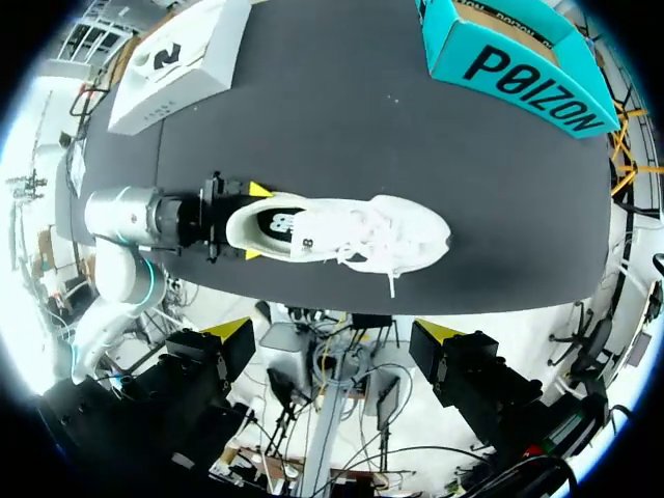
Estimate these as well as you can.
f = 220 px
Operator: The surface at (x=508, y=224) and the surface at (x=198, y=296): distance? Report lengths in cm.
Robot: 174.4
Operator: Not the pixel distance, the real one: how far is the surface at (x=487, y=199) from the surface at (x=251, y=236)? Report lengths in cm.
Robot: 36.2
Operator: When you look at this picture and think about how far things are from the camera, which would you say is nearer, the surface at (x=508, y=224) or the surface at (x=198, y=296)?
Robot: surface at (x=508, y=224)
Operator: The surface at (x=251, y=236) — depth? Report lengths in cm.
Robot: 27.7
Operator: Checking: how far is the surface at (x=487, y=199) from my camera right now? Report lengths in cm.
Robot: 28.8
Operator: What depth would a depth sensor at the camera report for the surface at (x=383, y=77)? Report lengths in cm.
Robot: 27.4
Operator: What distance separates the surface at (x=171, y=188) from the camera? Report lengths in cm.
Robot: 37.2
